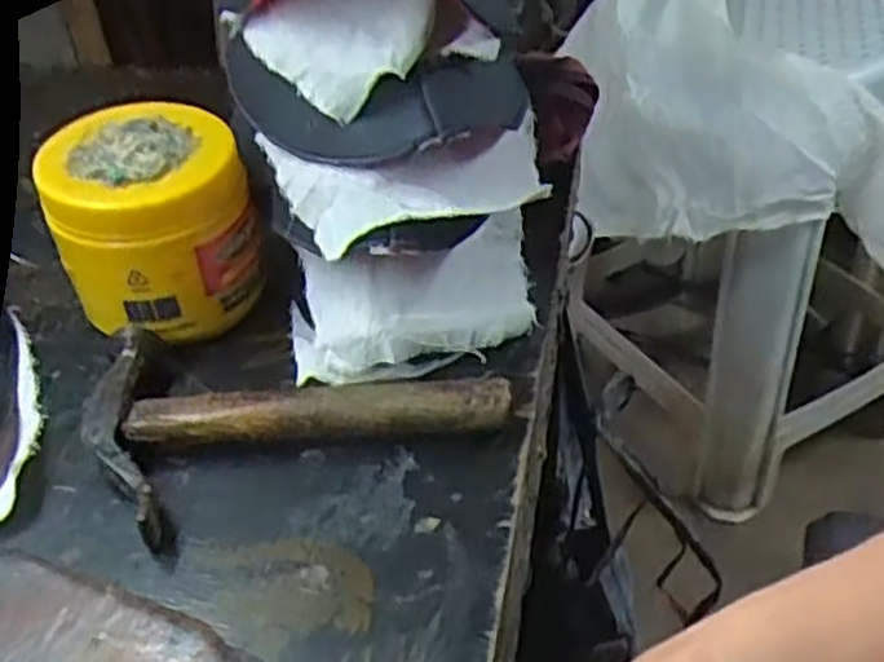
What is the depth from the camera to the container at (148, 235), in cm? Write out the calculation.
Opposite edges: (166, 101), (166, 341)
Real size across the line of sight ≈ 12.0 cm
Size in pixels = 341 - 101 = 240 px
Focal length ≈ 930 px
Distance from the camera = focal length × real size / size in pixels = 930 × 12.0 / 240 = 46.5 cm
